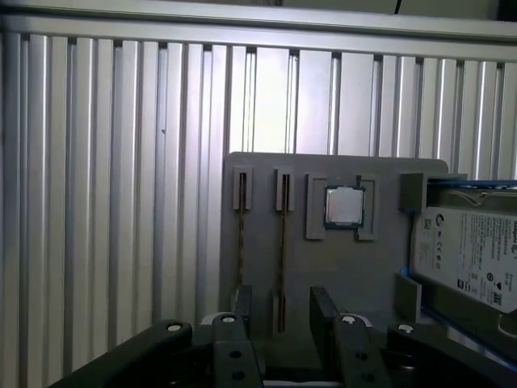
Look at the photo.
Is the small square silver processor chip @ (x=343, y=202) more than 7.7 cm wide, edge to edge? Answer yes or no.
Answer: no
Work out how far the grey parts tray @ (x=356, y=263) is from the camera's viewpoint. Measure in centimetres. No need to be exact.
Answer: ~29 cm
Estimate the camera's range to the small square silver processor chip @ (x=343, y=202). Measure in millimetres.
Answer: ~279 mm
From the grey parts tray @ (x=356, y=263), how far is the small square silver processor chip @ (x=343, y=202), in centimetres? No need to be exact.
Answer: ~6 cm
